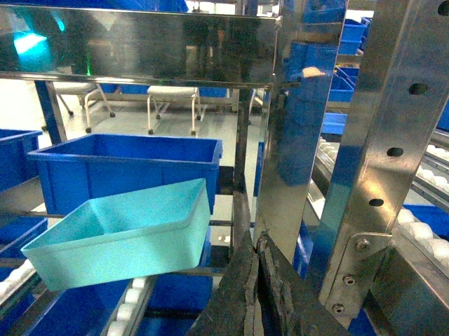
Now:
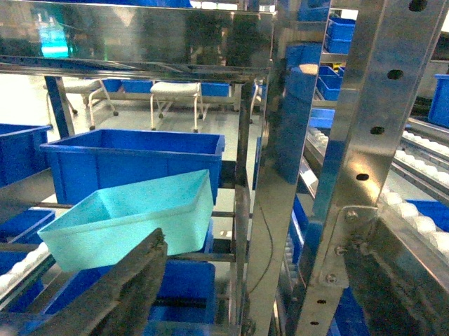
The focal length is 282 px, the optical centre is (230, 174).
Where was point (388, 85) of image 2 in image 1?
[409, 101]
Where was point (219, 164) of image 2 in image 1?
[216, 172]
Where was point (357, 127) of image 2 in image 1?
[372, 148]
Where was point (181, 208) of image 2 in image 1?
[175, 223]
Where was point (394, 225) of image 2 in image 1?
[412, 256]
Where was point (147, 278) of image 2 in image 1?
on the gripper
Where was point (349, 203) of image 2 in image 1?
[361, 230]
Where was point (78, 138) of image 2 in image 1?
[69, 144]
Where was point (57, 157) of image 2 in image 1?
[46, 165]
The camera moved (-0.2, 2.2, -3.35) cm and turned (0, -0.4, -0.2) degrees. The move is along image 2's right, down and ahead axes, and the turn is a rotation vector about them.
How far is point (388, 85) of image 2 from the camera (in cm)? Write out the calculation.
Match in image 1: (409, 101)
Lens distortion: small
Without the rotation = (409, 101) rotated by (0, 0.4, 0.2) degrees = (412, 101)
Shift in x = 412 - 388 = 24 px
Pixels from centre = 412 - 230 = 182 px
Depth = (focal length * move right - pixels from centre * move ahead) / shift = (282 * (-0.2) - 182 * (-3.35)) / 24 = (-56.4 - (-609.7)) / 24 = 553.3 / 24 = 23.1 cm
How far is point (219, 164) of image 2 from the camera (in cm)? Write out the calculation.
Match in image 1: (216, 172)
Lens distortion: small
Without the rotation = (216, 172) rotated by (0, 0.4, 0.2) degrees = (218, 172)
Shift in y = 172 - 164 = 8 px, too small to triangulate
Depth by eye ≈ 76.1 cm
